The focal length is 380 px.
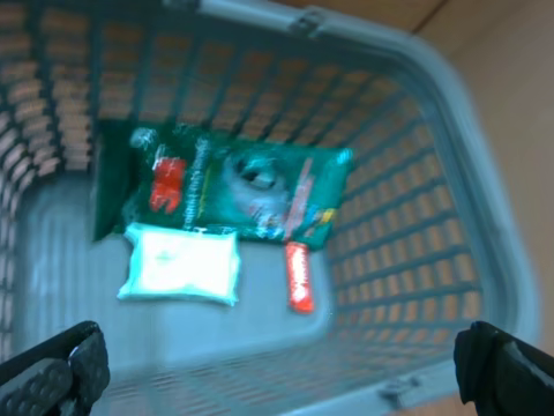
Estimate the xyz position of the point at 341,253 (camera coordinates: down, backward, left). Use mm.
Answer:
(60, -488, -84)

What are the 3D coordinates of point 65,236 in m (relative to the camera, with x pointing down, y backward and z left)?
(0.030, -0.400, 0.223)

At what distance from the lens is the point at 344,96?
384 mm

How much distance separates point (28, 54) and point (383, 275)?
15.10 inches

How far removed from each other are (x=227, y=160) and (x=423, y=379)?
277 mm

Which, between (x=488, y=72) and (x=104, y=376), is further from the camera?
(x=488, y=72)

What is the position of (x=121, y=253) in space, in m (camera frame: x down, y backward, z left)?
(0.051, -0.420, 0.172)

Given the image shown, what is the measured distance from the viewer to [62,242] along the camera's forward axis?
0.398 m

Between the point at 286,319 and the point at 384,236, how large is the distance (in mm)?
159

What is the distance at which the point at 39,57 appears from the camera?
0.893 feet

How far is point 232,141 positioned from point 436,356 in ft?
0.913

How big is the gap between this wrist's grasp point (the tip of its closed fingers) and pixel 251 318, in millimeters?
368

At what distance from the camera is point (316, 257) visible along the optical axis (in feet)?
1.673

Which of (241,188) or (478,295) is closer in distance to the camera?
(478,295)

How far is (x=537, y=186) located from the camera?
538 millimetres

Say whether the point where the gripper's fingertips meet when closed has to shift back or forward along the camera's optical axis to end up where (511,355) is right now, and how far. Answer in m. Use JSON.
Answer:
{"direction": "back", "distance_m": 0.020}

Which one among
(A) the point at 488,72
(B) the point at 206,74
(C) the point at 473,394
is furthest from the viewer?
(A) the point at 488,72

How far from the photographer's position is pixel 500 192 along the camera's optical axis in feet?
1.083

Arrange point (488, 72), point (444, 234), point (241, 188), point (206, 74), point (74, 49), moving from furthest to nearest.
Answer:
point (488, 72)
point (241, 188)
point (444, 234)
point (206, 74)
point (74, 49)

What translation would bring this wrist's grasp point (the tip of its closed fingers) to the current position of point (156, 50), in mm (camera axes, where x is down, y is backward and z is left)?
(-155, -194, 94)

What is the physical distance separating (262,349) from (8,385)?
15.72 inches

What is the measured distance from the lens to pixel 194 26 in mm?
277

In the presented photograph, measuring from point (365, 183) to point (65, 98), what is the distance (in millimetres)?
317

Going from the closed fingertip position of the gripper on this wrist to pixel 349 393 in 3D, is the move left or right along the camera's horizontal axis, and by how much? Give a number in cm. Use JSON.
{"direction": "right", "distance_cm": 4.4}

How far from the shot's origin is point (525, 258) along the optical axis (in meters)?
0.318

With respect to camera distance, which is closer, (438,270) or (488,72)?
(438,270)

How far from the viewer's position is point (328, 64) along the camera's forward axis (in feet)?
1.104
